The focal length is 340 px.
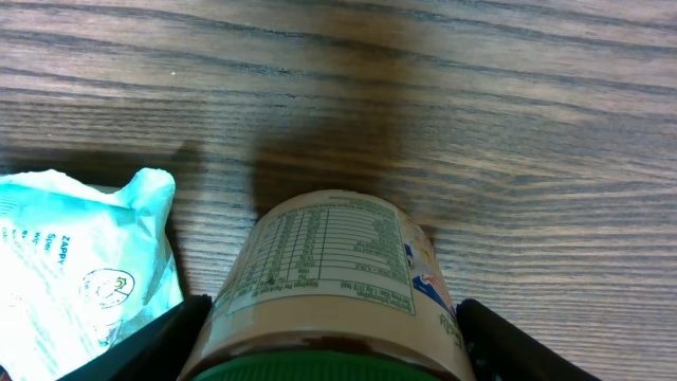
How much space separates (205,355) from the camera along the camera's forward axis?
0.063 meters

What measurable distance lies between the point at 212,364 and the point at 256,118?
0.219 ft

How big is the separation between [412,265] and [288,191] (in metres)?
0.048

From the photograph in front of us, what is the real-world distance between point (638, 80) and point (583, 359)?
0.111 meters

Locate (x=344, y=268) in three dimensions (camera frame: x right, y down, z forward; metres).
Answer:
(0.002, 0.017, 0.073)

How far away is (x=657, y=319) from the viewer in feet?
0.418

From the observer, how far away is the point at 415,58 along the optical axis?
0.093 metres

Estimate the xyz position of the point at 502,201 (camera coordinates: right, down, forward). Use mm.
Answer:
(54, 4, 110)

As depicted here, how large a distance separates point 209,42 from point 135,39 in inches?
0.82

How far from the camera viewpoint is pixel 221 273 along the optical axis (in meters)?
0.129

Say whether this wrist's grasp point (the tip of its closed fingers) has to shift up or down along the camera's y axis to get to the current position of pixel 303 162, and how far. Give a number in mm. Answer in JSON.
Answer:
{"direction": "up", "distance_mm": 43}

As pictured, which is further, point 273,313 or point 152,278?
point 152,278

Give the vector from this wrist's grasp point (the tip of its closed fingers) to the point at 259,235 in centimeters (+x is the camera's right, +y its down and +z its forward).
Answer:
(-2.1, -2.2, 0.3)

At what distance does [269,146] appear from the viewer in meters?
0.106

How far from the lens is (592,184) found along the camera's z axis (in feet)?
0.347

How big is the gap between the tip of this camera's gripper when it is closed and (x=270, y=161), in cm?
5.0

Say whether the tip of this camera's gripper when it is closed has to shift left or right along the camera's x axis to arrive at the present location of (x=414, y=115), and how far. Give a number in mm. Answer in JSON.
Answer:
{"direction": "right", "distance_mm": 23}

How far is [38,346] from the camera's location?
11.4 cm

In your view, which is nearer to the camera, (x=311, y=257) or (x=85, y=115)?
(x=311, y=257)

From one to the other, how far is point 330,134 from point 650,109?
0.295ft

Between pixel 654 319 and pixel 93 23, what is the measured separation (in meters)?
0.211

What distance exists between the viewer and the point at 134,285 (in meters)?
0.095

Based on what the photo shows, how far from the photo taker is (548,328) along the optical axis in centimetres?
13.2

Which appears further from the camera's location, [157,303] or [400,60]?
[157,303]

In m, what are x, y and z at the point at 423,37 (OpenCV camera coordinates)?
(0.023, -0.040, 0.090)

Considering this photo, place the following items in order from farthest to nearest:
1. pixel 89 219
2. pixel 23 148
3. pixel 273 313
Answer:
pixel 23 148, pixel 89 219, pixel 273 313

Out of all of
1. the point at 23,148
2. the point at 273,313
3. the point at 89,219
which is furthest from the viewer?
the point at 23,148
